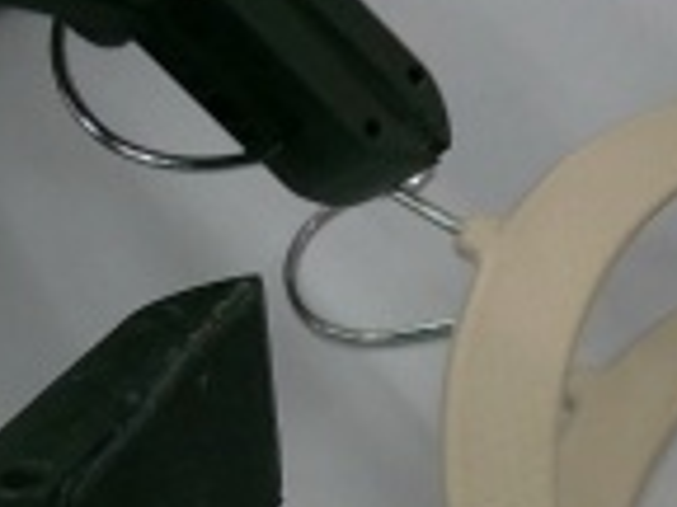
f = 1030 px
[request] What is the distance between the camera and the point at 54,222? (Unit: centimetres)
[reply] Estimated at 26.8 centimetres.
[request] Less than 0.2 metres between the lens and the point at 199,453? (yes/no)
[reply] Yes
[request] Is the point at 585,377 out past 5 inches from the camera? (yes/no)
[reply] Yes
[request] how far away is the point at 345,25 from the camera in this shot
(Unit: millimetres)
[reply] 151 millimetres or so.
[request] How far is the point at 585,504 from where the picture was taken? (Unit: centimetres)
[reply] It's 18.3 centimetres away.
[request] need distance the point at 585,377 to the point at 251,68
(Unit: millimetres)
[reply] I'd say 95 millimetres.
